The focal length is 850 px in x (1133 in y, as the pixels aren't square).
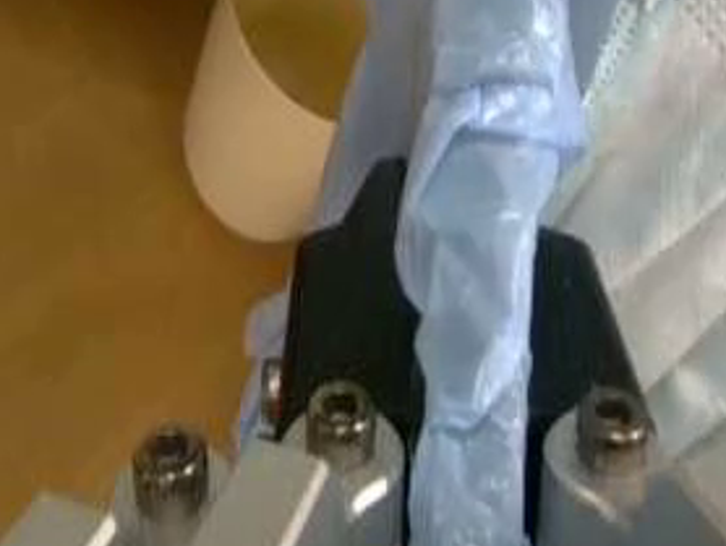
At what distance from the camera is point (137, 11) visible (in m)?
1.01

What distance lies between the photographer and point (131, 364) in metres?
0.88

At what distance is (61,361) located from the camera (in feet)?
2.78

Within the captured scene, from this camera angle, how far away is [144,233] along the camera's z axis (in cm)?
92.6

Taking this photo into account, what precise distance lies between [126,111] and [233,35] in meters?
0.23

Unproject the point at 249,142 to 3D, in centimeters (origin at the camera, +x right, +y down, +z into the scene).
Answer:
(-11.3, -9.9, 84.4)

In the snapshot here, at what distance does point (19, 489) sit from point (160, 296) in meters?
0.20

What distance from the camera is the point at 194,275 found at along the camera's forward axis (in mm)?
937

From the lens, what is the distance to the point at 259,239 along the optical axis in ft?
3.19

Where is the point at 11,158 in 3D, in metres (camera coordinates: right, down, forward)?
(-0.370, -0.091, 0.886)

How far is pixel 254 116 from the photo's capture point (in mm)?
816

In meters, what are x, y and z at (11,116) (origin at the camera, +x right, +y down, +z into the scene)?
(-0.376, -0.126, 0.899)

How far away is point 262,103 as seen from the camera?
0.79 metres

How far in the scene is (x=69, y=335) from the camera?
2.813 feet

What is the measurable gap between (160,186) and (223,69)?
0.580 feet
